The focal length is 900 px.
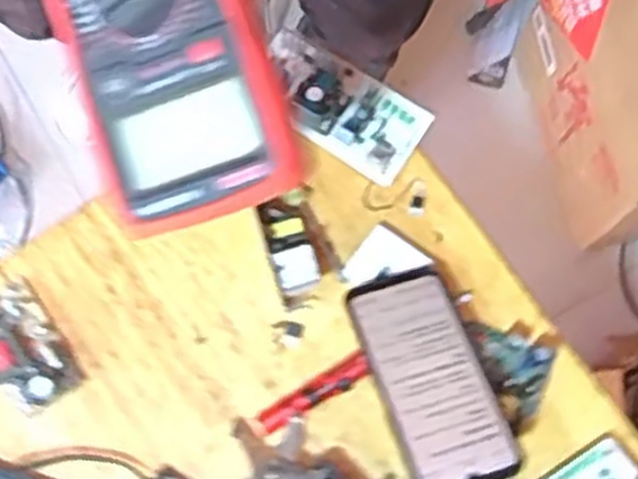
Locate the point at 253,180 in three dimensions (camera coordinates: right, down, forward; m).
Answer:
(-0.028, -0.026, 0.391)

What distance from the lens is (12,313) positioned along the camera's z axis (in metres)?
0.69

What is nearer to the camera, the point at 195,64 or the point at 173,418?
the point at 195,64

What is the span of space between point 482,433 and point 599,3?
59.4 centimetres

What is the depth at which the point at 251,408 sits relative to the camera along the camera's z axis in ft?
2.25

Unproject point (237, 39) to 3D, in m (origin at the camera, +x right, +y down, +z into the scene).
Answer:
(-0.035, -0.087, 0.389)

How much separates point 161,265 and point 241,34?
339 mm

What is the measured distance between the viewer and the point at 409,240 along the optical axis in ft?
2.32

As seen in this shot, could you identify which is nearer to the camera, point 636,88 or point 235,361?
point 235,361

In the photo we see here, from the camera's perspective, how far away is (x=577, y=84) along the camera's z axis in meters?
1.09

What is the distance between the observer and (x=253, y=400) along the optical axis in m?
0.69

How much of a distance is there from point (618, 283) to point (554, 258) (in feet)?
0.30

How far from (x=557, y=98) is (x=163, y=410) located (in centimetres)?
71.3

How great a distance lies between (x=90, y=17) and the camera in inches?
15.79

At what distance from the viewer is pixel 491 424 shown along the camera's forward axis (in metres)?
0.62

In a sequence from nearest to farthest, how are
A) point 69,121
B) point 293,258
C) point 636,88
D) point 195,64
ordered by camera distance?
point 195,64, point 293,258, point 636,88, point 69,121

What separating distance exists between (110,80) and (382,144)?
13.56 inches

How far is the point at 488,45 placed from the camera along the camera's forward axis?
51.85 inches

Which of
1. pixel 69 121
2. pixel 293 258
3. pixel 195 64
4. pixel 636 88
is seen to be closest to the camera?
pixel 195 64

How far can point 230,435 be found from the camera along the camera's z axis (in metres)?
0.68

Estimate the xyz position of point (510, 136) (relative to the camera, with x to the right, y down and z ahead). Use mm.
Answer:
(278, -150, 1304)

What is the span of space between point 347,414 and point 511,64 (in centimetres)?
78.6
